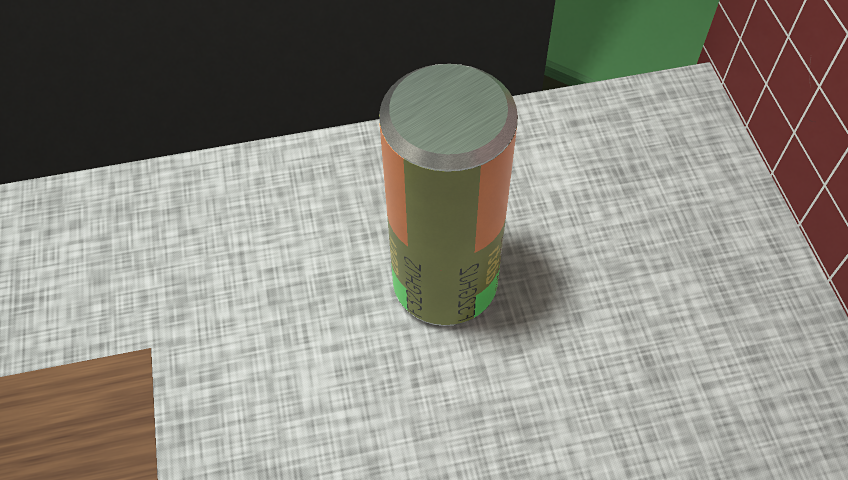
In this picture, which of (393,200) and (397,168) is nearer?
(397,168)

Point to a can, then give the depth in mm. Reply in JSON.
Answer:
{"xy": [447, 188], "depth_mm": 326}

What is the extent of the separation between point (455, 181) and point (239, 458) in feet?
0.555

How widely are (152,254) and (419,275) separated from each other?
154mm

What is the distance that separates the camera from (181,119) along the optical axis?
2.914 feet

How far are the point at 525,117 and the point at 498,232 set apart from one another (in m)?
0.144

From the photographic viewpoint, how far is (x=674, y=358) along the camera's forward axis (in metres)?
0.416

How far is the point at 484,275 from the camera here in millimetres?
394

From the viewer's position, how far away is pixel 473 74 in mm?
336

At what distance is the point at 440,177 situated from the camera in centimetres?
32.0

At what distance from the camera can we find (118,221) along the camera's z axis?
0.463 m

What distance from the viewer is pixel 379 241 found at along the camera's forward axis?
45.4cm

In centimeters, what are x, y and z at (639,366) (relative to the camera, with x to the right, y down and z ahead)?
(10.3, 6.1, 41.4)

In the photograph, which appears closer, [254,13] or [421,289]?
[421,289]

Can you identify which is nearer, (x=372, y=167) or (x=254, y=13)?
(x=372, y=167)

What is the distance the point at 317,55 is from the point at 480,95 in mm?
554

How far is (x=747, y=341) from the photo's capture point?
16.56 inches

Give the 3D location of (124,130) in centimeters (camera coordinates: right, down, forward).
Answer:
(-30.7, -11.2, 88.4)
